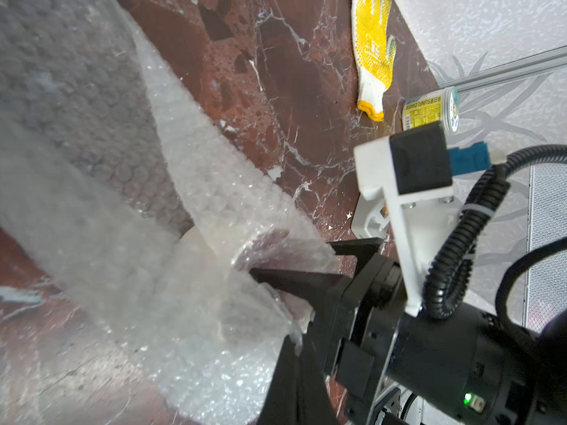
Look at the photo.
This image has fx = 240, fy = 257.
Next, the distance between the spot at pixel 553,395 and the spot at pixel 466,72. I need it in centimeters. Roughly 80.3 cm in a straight line.
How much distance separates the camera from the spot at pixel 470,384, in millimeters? Maybe 109 mm.
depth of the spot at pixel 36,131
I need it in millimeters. Maybe 139 mm.
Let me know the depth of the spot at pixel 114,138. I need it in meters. Roughly 0.163 m.
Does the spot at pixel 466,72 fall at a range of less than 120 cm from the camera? Yes.
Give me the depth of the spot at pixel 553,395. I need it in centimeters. Roughly 9.2 cm.
